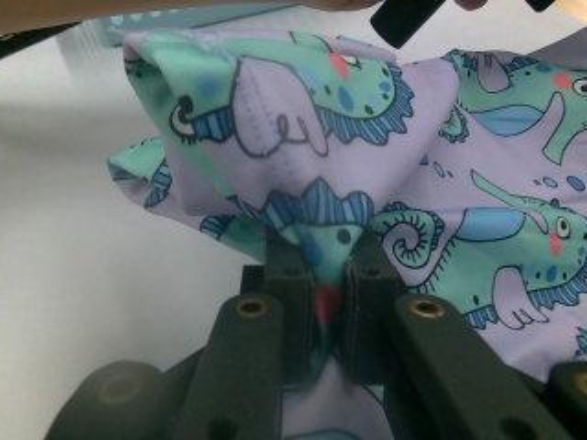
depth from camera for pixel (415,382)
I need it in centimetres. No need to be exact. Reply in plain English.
The range from the camera to pixel (415,382) is 6 cm.

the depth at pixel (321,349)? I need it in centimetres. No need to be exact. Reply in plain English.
In camera coordinates, pixel (321,349) has a depth of 9 cm.

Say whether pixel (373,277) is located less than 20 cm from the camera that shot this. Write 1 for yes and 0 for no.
1

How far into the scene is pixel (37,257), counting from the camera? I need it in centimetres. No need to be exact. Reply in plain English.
Pixel (37,257) appears at a camera distance of 20 cm.

